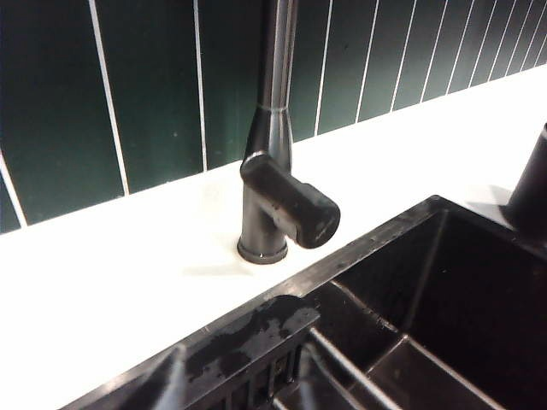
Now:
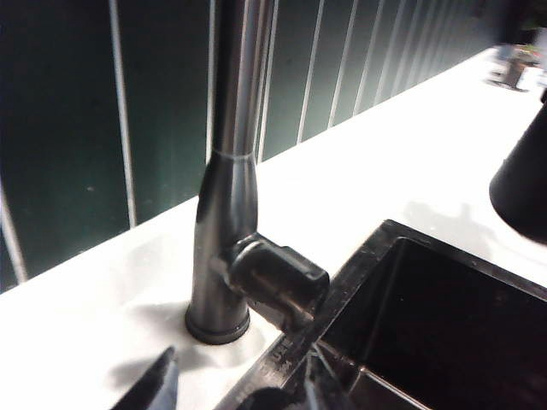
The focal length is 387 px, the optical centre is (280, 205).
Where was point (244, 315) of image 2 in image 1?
[282, 245]
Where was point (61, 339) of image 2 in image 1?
[149, 242]
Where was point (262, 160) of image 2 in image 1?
[318, 133]
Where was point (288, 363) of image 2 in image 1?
[309, 283]
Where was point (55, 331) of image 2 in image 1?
[145, 235]
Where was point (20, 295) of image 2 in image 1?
[124, 205]
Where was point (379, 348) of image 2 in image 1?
[422, 318]
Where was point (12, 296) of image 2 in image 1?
[119, 205]
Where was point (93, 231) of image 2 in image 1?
[176, 168]
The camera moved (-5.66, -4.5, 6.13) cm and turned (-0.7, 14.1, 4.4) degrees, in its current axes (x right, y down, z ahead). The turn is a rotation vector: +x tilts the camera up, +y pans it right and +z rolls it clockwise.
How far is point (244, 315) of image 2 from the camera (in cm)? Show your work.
In image 1: (282, 245)
Lens distortion: small
Without the rotation = (282, 245) rotated by (0.7, -14.1, -4.4) degrees = (188, 245)
Disparity in y = 245 - 315 = -70 px
Pixels from centre = 245 - 205 = 40 px
Depth = (focal length * move down - pixels from centre * move ahead) / disparity = (387 * (-4.5) - 40 * 6.13) / (-70) = (-1741.5 - 245.2) / (-70) = -1986.7 / (-70) = 28.4 cm
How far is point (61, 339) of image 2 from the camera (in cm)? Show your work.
In image 1: (149, 242)
Lens distortion: small
Without the rotation = (149, 242) rotated by (0.7, -14.1, -4.4) degrees = (35, 257)
Disparity in y = 257 - 339 = -82 px
Pixels from centre = 257 - 205 = 52 px
Depth = (focal length * move down - pixels from centre * move ahead) / disparity = (387 * (-4.5) - 52 * 6.13) / (-82) = (-1741.5 - 318.76) / (-82) = -2060.26 / (-82) = 25.1 cm
